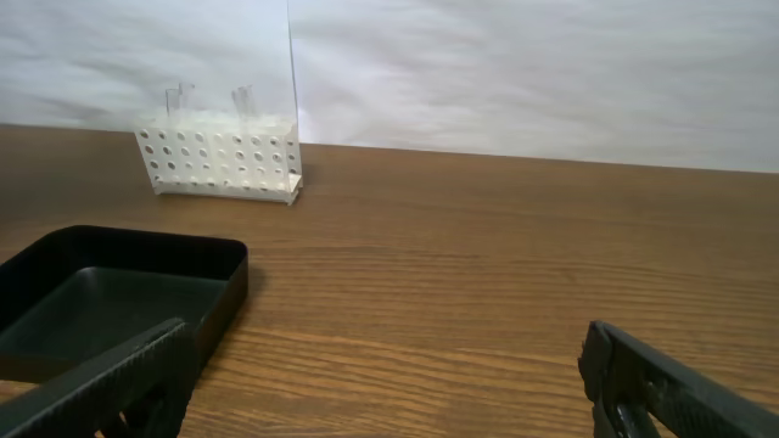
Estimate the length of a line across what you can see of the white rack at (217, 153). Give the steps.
Physical size ≈ 18.2 cm
Edge pixels: (136, 135), (299, 147)
Size in the image = √((299 - 136)² + (147 - 135)²) = 163 px
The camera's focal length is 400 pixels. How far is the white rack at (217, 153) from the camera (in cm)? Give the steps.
Distance from the camera = focal length · physical size / size in the image = 400 · 18.2 / 163 = 44.7 cm
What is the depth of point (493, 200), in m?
0.504
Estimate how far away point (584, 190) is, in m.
0.533
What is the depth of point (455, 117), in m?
0.597
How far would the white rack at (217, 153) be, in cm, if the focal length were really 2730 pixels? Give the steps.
Distance from the camera = focal length · physical size / size in the image = 2730 · 18.2 / 163 = 304.8 cm
